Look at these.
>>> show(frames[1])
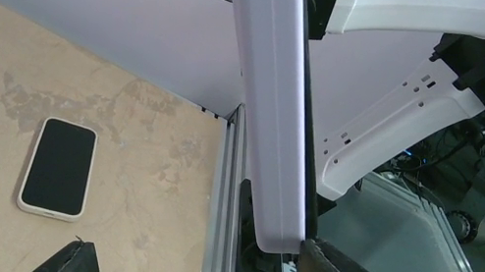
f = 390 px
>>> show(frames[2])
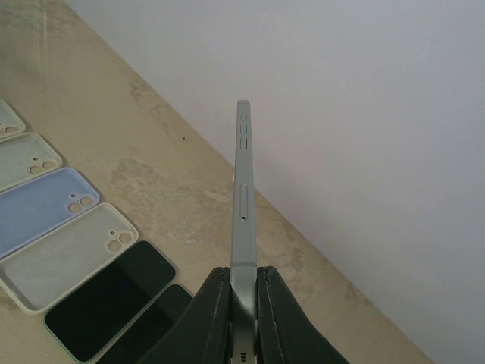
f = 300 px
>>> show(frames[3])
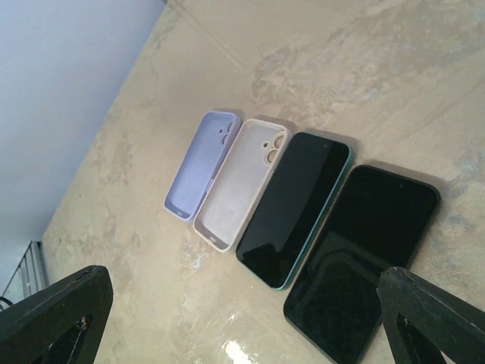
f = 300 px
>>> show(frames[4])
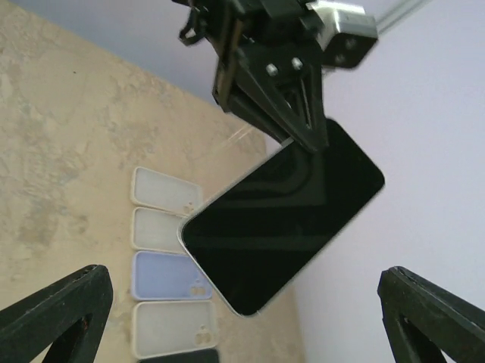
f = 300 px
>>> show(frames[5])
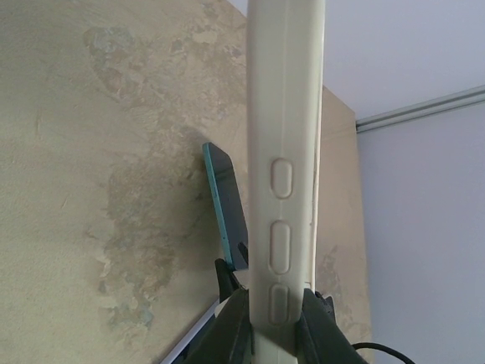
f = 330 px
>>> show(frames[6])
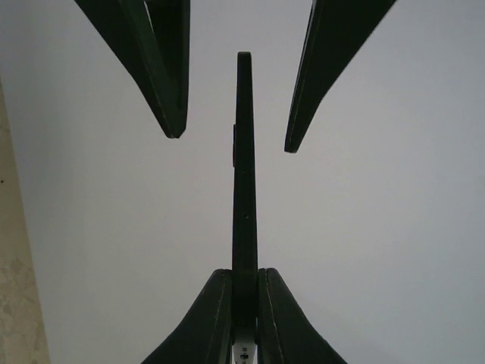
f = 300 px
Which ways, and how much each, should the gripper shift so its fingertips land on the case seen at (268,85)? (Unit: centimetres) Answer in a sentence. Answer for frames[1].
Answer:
Move 1.4 centimeters right, 4.5 centimeters up and 0.3 centimeters forward.
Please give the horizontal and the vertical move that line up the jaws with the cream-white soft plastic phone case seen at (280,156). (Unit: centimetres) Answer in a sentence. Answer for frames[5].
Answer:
That's 0.1 centimeters right and 5.3 centimeters up.
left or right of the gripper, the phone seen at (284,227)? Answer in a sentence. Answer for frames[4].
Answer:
For the phone seen at (284,227), it's right.
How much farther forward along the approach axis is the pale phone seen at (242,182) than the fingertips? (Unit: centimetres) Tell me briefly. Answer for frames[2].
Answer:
Estimated 3.6 centimeters.
